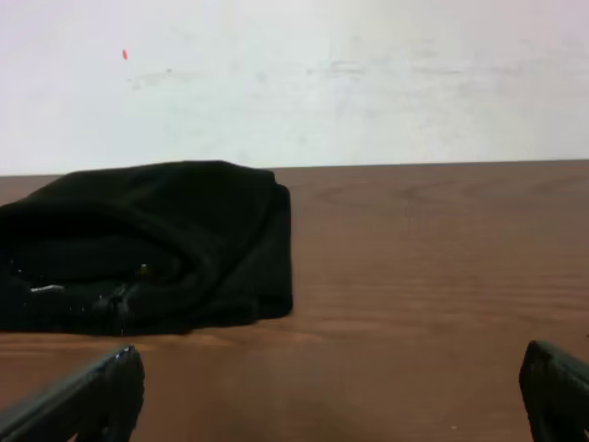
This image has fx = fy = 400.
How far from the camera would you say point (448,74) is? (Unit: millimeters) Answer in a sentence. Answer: The depth of point (448,74) is 569 mm.
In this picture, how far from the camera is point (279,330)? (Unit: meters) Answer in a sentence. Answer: Point (279,330) sits 0.331 m from the camera.
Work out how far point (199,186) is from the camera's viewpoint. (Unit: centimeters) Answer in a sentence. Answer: The camera sees point (199,186) at a depth of 44.2 cm.
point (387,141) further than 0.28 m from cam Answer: Yep.
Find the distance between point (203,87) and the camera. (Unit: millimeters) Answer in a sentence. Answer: Point (203,87) is at a depth of 576 mm.
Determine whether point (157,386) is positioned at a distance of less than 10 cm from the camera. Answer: Nope.
